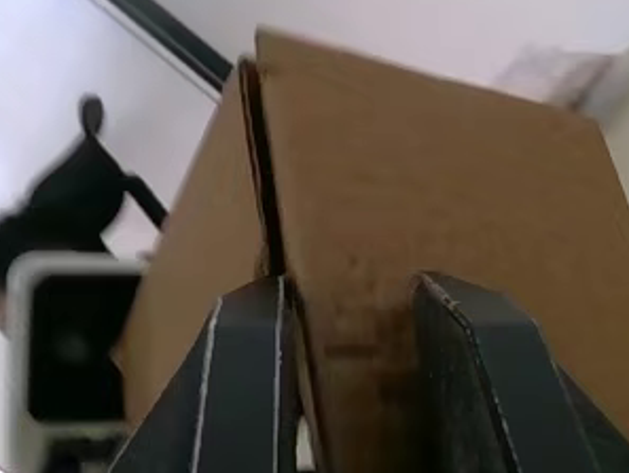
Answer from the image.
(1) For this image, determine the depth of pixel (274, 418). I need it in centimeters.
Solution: That's 6.8 cm.
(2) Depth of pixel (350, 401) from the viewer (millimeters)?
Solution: It's 92 mm away.
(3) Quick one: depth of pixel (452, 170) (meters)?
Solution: I'd estimate 0.121 m.
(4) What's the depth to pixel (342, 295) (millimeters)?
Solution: I'd estimate 99 mm.
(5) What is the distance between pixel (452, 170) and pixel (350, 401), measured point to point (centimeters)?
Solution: They're about 4.3 cm apart.
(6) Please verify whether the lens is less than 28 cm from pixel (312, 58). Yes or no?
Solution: yes
